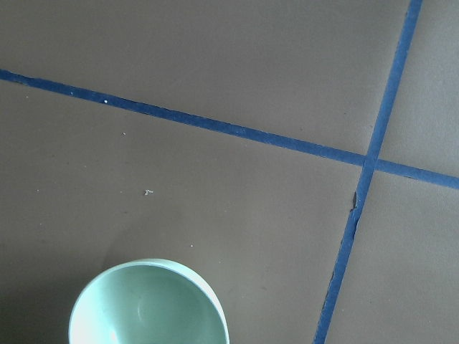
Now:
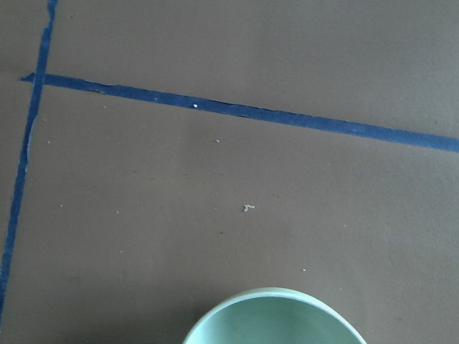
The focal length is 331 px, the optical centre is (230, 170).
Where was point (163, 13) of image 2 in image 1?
[80, 16]
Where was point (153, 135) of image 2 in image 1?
[69, 125]
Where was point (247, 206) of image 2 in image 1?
[147, 191]
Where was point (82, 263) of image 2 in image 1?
[6, 232]
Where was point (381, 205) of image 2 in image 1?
[255, 195]
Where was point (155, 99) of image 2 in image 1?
[71, 93]
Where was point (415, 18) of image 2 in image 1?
[291, 40]
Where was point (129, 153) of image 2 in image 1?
[48, 140]
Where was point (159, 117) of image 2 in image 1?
[74, 109]
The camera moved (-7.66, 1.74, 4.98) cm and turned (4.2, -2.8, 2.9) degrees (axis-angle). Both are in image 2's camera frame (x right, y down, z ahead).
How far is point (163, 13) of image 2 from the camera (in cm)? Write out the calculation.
In image 1: (80, 16)
Lens distortion: small
Corrected for the turn = (80, 16) rotated by (-4.2, 2.8, -2.9) degrees = (97, 54)
Shift in x = 97 - 163 = -66 px
Pixels from centre = 97 - 230 = -133 px
Depth = (focal length × move right - pixels from centre × move ahead) / shift = (331 × (-7.66) - (-133) × 4.98) / (-66) = (-2535.46 - (-662.34)) / (-66) = -1873.12 / (-66) = 28.4 cm
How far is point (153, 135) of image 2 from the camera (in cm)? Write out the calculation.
In image 1: (69, 125)
Lens distortion: small
Corrected for the turn = (69, 125) rotated by (-4.2, 2.8, -2.9) degrees = (88, 158)
Shift in x = 88 - 153 = -65 px
Pixels from centre = 88 - 230 = -142 px
Depth = (focal length × move right - pixels from centre × move ahead) / shift = (331 × (-7.66) - (-142) × 4.98) / (-65) = (-2535.46 - (-707.16)) / (-65) = -1828.3 / (-65) = 28.1 cm
